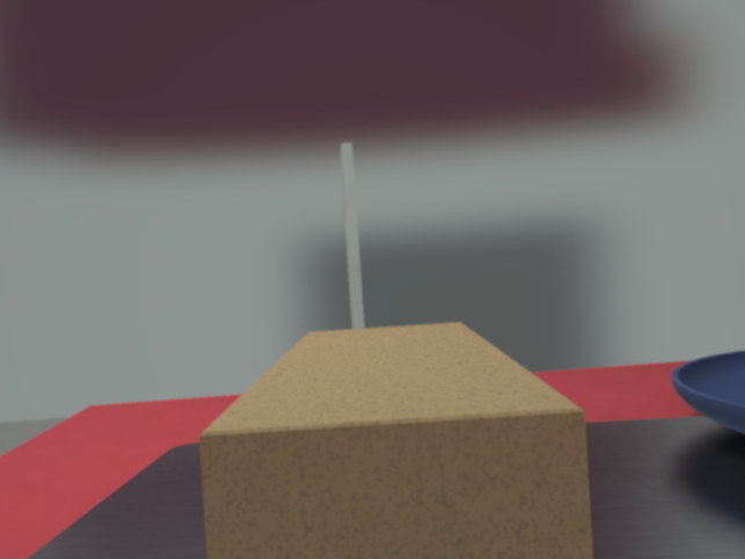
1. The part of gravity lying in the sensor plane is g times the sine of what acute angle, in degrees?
89 degrees.
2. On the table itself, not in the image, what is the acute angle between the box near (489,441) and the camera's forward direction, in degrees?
1 degree.
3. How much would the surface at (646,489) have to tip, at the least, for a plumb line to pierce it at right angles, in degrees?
0 degrees.
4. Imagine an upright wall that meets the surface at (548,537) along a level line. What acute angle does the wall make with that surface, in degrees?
0 degrees.
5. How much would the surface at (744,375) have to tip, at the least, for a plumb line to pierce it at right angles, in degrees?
35 degrees.
